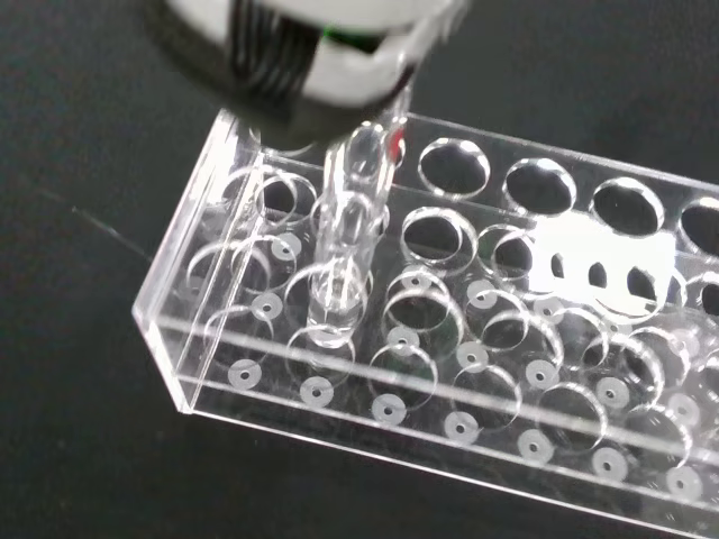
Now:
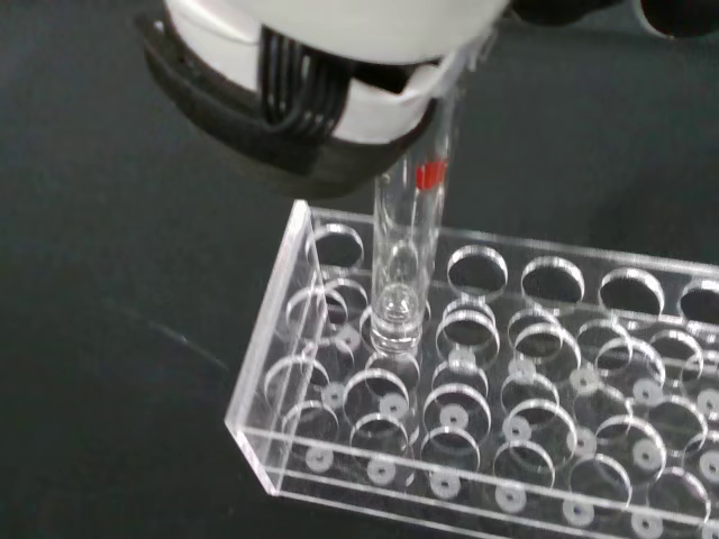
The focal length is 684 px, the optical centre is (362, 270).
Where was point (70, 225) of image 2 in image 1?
out of view
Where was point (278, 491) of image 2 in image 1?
[192, 407]
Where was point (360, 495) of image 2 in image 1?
[292, 414]
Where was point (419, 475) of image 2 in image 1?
[361, 397]
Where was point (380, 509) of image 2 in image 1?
[314, 432]
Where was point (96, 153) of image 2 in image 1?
out of view
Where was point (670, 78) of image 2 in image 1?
out of view
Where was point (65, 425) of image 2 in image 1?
out of view
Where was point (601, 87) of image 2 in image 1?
out of view
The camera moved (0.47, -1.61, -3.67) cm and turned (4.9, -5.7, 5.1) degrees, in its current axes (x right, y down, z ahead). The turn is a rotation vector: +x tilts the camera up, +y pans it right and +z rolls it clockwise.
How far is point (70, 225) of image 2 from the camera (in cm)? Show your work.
Same point in image 1: out of view, so can't triangulate
Depth by eye ≈ 32.6 cm
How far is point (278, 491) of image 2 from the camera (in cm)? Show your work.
Same point in image 1: (192, 407)
Lens distortion: small
With the camera's turn undone = (192, 407) rotated by (-4.9, 5.7, -5.1) degrees = (275, 478)
Parallax in y = 478 - 491 = -13 px
Pixels from centre = 478 - 270 = 208 px
Depth = (focal length · move down - pixels from centre · move ahead) / parallax = (684 · (-1.61) - 208 · (-3.67)) / (-13) = (-1101.24 - (-763.36)) / (-13) = -337.88 / (-13) = 26.0 cm
